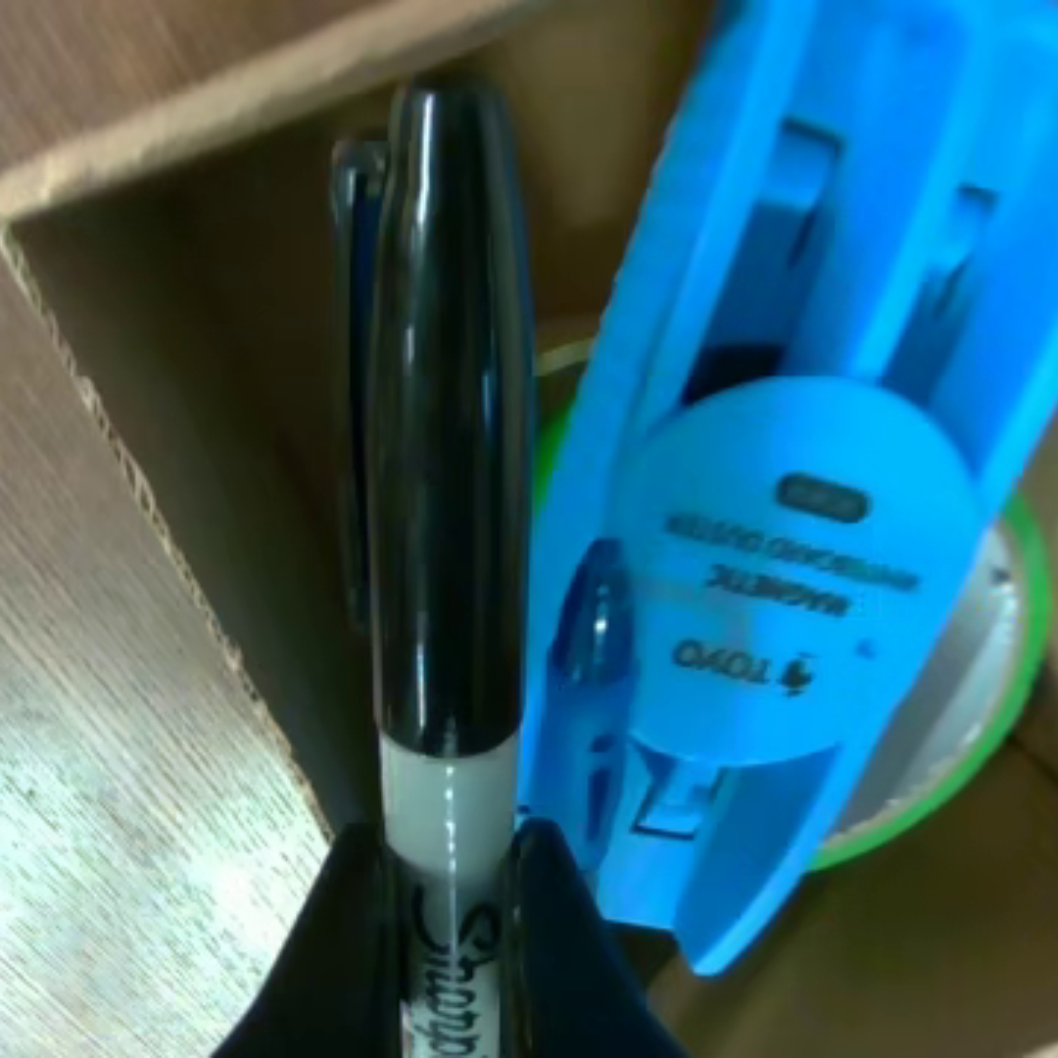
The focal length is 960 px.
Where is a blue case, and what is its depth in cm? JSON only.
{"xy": [886, 230], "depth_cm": 11.4}
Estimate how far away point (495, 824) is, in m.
0.082
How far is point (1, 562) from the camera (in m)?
0.217
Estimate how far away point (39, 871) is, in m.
0.250
